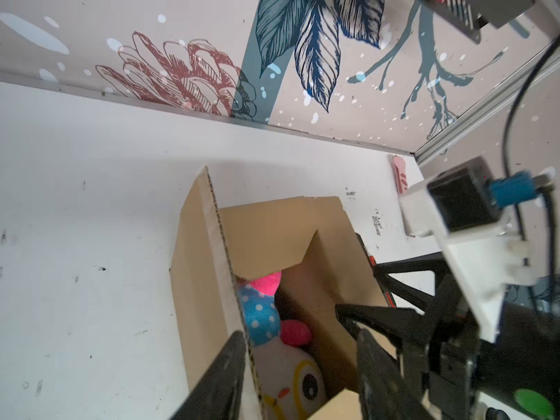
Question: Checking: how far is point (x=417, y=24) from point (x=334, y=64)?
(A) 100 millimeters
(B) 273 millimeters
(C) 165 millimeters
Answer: (C) 165 millimeters

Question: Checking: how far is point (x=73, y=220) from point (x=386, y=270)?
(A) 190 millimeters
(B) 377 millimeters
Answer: (B) 377 millimeters

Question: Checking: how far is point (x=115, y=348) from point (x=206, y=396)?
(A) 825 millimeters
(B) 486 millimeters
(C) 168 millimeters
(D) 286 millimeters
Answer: (D) 286 millimeters

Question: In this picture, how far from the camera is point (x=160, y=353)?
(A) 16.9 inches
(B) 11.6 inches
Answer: (B) 11.6 inches

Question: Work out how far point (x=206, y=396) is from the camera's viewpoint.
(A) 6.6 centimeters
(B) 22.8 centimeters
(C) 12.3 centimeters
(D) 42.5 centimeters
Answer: (A) 6.6 centimeters

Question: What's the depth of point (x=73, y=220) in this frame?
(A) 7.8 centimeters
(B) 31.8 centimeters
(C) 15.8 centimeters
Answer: (B) 31.8 centimeters

